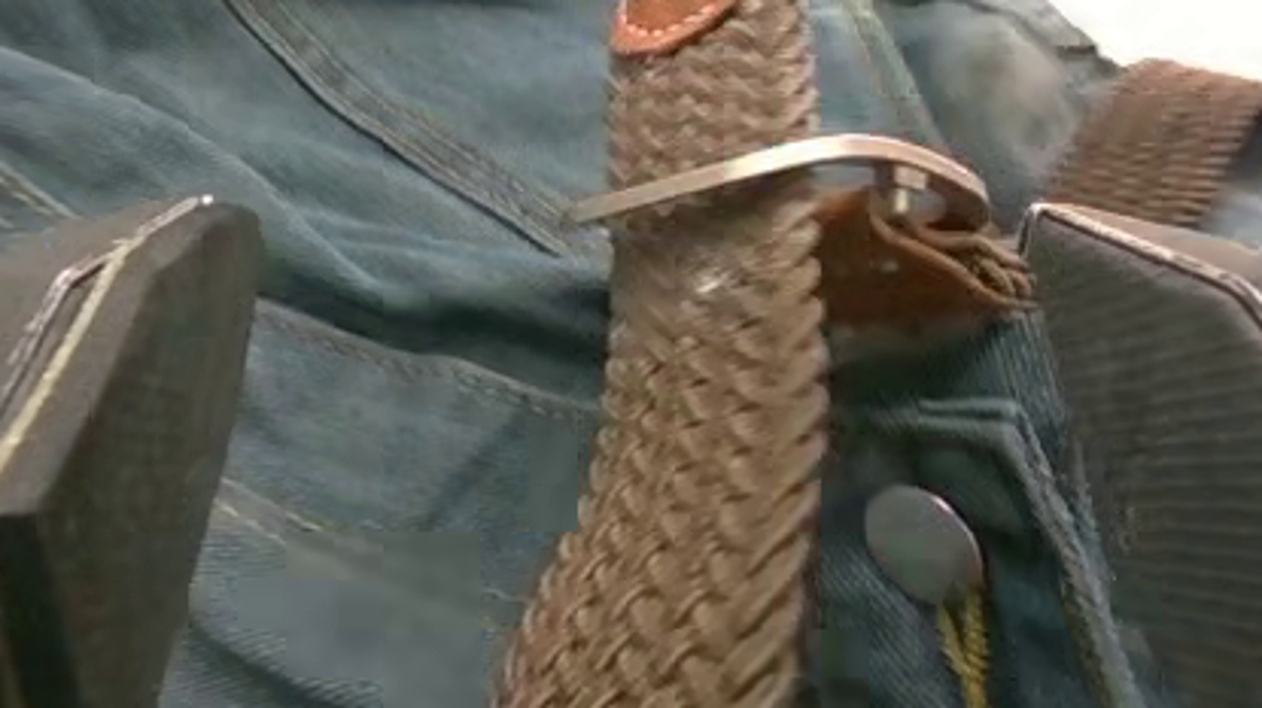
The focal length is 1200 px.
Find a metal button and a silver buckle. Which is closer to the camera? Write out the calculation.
Metal button: pixel (925, 548), depth ≈ 16.2 cm
Silver buckle: pixel (919, 183), depth ≈ 14.2 cm
Comparison: 14.2 < 16.2
Closer to the camera: silver buckle
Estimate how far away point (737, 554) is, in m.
0.111
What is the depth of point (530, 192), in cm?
23.0
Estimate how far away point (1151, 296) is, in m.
0.084
